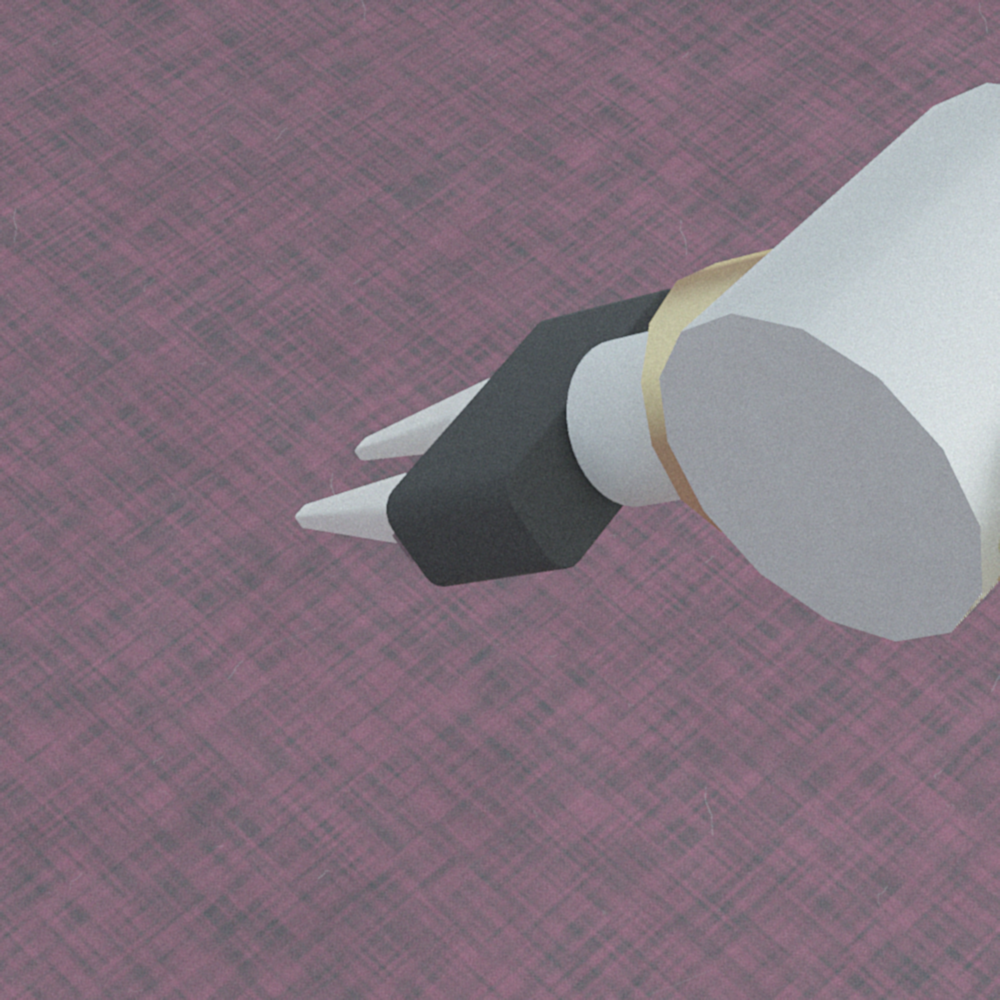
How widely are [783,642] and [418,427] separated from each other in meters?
0.467

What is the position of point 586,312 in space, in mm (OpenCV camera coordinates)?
(26, -56, 804)

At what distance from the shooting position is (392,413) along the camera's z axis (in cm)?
135.4

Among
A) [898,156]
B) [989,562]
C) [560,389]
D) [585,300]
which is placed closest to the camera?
[989,562]

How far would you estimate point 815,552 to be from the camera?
0.673 m

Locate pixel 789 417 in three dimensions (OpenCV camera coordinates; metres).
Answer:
(0.070, -0.020, 0.645)

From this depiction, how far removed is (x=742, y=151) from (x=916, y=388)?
2.877 feet

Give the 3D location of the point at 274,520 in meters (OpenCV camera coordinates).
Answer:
(-0.110, 0.010, 1.311)

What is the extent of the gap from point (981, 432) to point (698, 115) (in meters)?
0.895

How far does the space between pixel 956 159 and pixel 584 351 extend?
0.152 m

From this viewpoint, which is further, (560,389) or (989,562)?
(560,389)

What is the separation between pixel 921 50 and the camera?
1527 millimetres

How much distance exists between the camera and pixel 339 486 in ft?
4.347

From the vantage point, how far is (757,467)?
667mm

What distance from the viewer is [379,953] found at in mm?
1166

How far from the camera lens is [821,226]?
658 millimetres

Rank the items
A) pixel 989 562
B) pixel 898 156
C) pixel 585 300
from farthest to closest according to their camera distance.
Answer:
1. pixel 585 300
2. pixel 898 156
3. pixel 989 562

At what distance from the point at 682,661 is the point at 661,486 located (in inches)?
21.06

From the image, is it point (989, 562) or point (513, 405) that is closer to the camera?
point (989, 562)

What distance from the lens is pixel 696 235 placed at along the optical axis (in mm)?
1434

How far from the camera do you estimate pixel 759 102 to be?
1.498 meters

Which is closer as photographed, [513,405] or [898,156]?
[898,156]

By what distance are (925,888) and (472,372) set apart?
362mm
